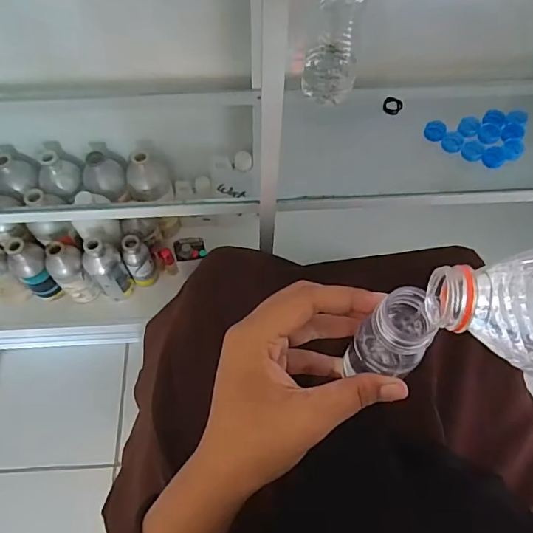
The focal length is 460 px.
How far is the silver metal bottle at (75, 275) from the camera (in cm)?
92.7
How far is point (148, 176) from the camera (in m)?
0.881
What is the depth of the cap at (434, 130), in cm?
71.4
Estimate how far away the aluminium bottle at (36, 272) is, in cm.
92.2
